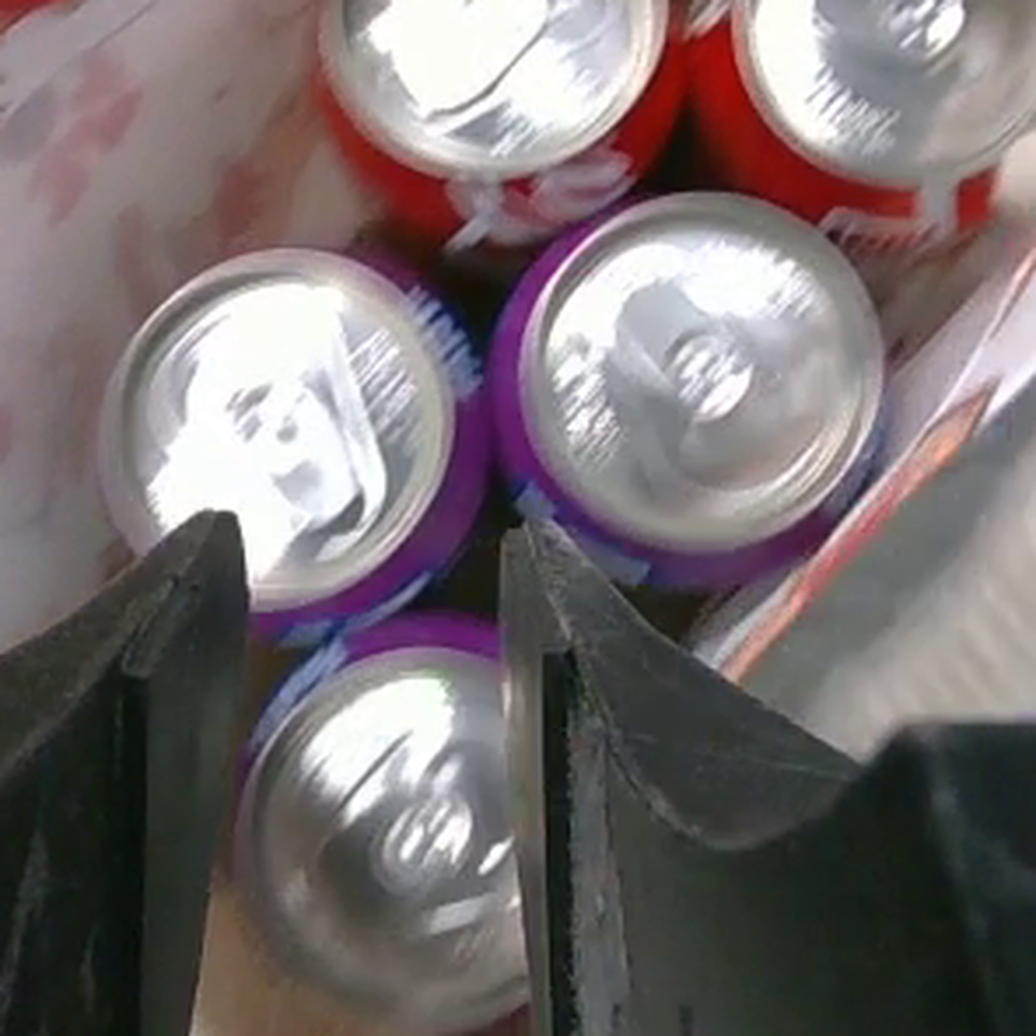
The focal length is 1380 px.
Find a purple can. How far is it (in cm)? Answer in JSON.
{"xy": [383, 855], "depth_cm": 20.4}
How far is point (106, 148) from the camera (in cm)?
25.5
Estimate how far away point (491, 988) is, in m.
0.20
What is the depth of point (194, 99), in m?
0.27
